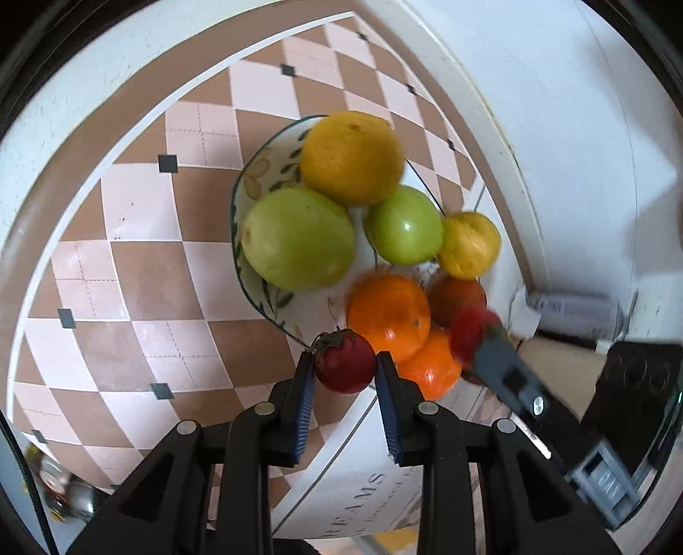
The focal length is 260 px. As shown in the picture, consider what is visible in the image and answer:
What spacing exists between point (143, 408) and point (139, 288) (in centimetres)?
7.7

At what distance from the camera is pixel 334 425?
0.646ft

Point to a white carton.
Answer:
(572, 305)

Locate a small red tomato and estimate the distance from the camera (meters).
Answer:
(345, 363), 0.106 meters

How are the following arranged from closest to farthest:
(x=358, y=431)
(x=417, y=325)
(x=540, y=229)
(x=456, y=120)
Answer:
(x=417, y=325) < (x=358, y=431) < (x=456, y=120) < (x=540, y=229)

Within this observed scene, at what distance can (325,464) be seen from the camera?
19.7 centimetres

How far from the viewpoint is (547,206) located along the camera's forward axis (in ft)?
1.032

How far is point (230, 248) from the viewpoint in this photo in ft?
0.475

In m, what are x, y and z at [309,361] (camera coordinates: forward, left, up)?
(0.110, 0.015, -0.031)

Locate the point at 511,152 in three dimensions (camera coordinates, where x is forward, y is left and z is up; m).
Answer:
(0.281, -0.241, 0.198)

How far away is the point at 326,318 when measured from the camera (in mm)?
187

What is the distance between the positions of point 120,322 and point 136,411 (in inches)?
2.34

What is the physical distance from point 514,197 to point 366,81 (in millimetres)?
306

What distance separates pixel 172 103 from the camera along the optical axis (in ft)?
0.355

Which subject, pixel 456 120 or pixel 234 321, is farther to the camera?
pixel 456 120

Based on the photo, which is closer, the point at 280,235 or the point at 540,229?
the point at 280,235

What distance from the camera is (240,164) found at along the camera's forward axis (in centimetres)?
14.1

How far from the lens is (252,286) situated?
0.155 m

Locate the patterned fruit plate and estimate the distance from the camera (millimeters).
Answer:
(250,179), 147 millimeters

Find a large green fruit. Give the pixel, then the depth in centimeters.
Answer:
(299, 239), 13.0 centimeters

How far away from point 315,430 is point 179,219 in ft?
0.594

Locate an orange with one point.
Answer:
[389, 312]

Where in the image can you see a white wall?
(576,107)
